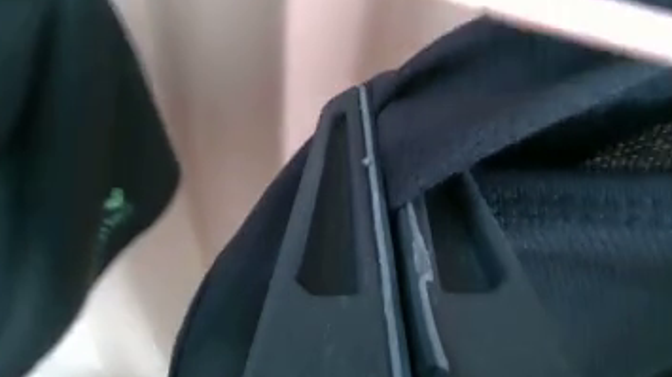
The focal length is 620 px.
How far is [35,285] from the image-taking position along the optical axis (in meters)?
0.406

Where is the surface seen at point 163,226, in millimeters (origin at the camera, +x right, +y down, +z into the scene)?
(-218, 47, 774)

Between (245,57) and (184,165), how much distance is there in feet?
0.527

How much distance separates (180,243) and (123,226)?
0.790 ft

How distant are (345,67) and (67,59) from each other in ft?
1.089

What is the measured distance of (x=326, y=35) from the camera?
61.2 centimetres

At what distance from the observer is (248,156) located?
719mm

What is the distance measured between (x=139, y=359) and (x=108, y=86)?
0.683 meters

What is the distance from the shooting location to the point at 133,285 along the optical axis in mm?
845

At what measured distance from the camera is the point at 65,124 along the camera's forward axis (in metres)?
0.382

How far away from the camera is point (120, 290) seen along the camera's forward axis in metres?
0.845

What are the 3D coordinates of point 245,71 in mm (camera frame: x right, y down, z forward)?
(-95, -123, 630)

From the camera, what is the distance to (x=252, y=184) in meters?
0.760

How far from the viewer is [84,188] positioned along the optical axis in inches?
16.82

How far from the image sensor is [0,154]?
0.347 m

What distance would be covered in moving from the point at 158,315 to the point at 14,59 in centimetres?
64.0

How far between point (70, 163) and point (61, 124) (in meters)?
0.031

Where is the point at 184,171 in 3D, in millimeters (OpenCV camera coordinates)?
(-178, -21, 713)
